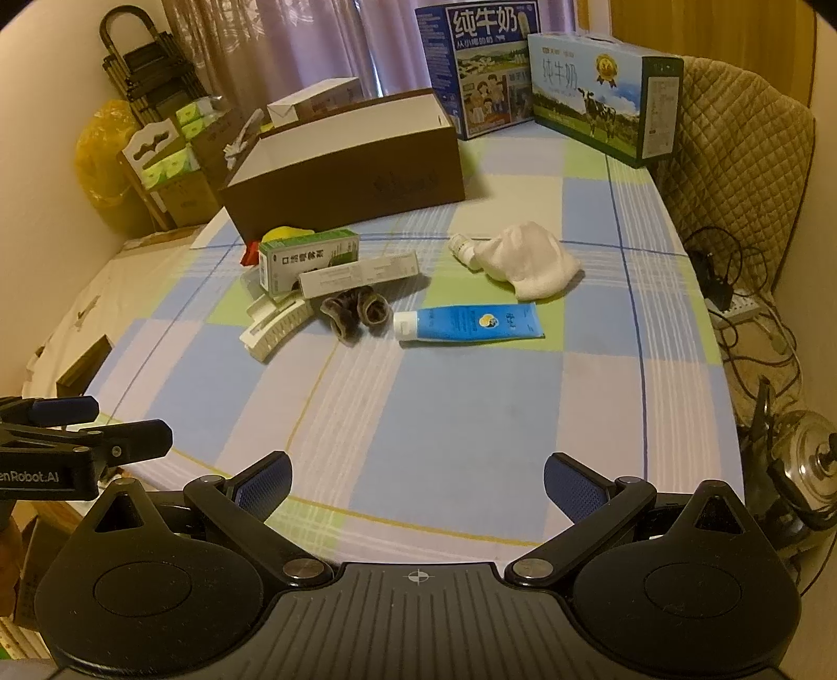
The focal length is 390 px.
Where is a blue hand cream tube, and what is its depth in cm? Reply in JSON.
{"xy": [460, 322], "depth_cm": 37.1}
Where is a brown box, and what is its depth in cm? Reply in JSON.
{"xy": [361, 161], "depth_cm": 46.3}
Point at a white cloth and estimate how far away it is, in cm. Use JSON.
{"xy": [527, 258], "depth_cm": 37.5}
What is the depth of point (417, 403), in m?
0.341
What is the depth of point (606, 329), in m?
0.348
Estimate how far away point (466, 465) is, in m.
0.297
